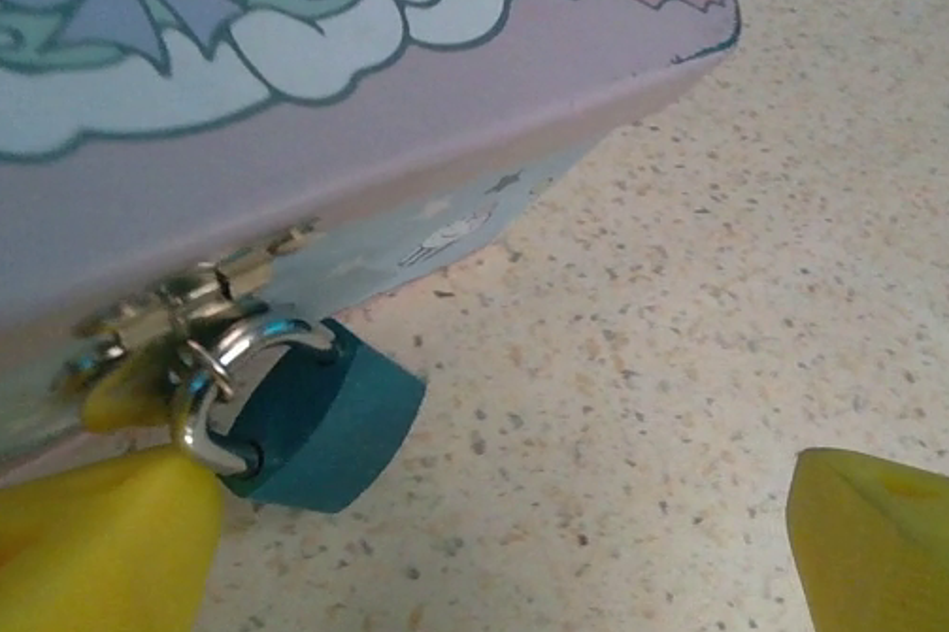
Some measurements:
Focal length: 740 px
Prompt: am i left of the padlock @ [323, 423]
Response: Nope

